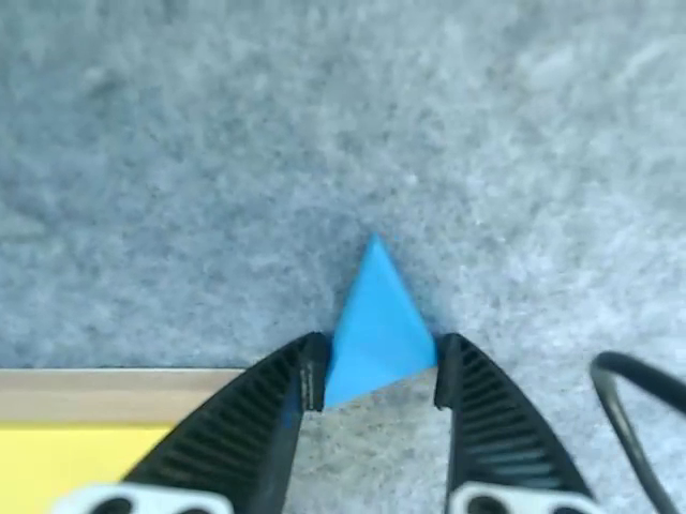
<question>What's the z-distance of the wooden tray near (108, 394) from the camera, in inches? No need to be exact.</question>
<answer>5 inches.</answer>
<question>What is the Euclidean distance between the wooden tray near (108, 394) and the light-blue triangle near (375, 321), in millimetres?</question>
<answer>67 millimetres.</answer>
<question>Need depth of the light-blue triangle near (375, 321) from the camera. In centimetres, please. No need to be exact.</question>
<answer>11 centimetres.</answer>
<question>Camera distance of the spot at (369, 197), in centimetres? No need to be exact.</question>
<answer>10 centimetres.</answer>
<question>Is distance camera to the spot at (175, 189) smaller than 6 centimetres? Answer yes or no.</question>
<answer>No.</answer>
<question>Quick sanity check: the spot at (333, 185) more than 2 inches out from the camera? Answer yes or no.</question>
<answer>Yes.</answer>
